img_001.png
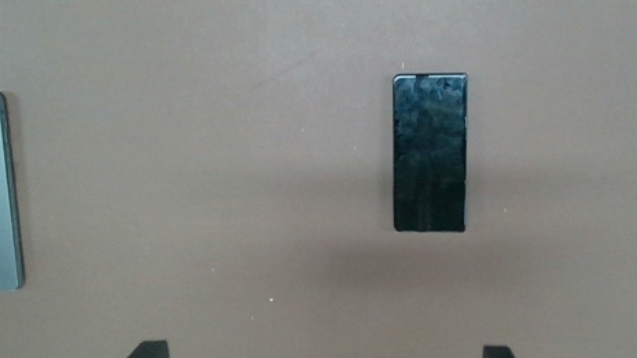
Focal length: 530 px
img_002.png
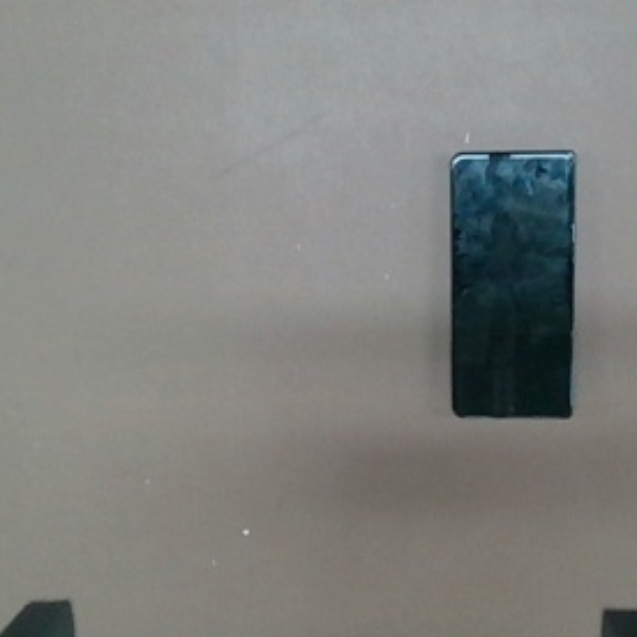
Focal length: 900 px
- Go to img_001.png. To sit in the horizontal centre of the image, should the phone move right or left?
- left
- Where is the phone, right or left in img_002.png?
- right
